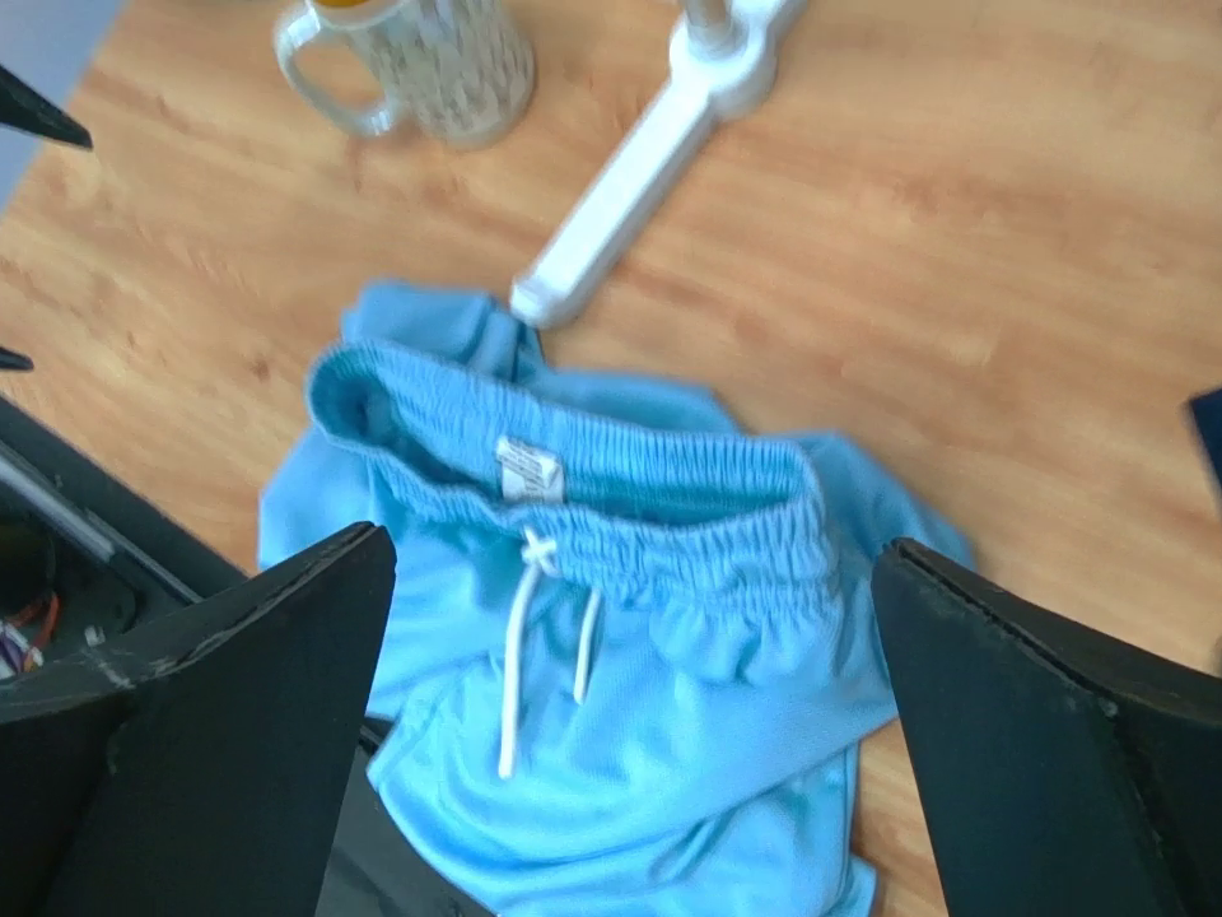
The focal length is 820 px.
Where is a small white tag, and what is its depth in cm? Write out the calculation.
Pixel: (533, 473)
Opposite edges: (502, 469), (563, 471)
Size in pixels = √((563 − 502)² + (471 − 469)²) = 61 px
Actual size ≈ 3.0 cm
Depth = focal length × actual size ÷ size in pixels = 820 × 3.0 ÷ 61 = 40.3 cm
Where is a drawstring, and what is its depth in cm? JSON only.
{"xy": [539, 549], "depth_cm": 39.1}
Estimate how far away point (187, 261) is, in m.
0.594
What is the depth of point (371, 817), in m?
0.441
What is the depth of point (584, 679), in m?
0.404
